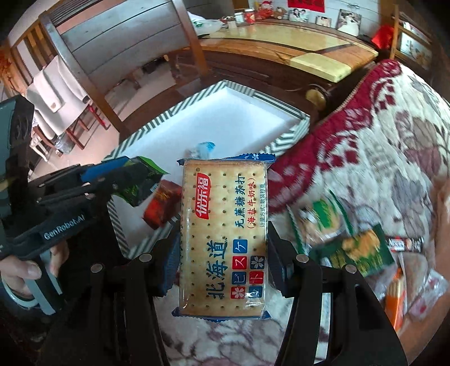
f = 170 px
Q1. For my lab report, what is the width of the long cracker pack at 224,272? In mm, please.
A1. about 52 mm

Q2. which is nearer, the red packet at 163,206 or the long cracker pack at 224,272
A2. the long cracker pack

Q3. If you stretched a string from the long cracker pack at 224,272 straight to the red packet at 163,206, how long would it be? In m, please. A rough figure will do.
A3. about 0.14 m

